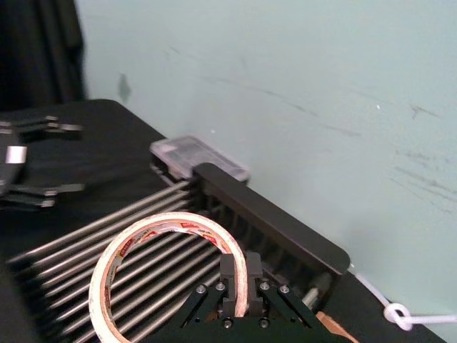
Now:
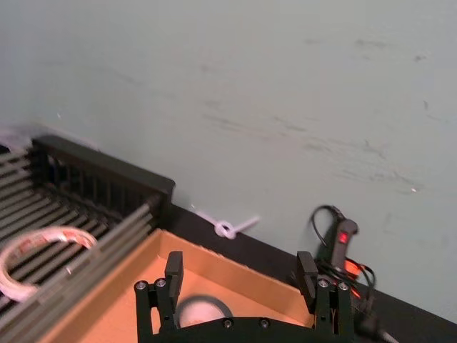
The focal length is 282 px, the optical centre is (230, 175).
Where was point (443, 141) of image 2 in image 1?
out of view
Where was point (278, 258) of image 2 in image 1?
out of view
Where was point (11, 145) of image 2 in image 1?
[170, 163]
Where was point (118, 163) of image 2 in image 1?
[279, 213]
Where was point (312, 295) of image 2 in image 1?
on the gripper
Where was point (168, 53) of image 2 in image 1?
[359, 82]
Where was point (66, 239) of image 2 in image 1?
hidden
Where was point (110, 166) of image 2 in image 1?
[270, 217]
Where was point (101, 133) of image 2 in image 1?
[253, 157]
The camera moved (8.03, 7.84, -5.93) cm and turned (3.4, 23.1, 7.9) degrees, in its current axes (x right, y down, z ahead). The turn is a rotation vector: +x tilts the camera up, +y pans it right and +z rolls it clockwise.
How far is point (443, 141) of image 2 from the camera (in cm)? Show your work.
Same point in image 1: out of view, so can't triangulate
Depth by eye ≈ 28.5 cm
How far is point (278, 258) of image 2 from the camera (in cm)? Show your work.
Same point in image 1: out of view, so can't triangulate
Depth by eye ≈ 39.6 cm
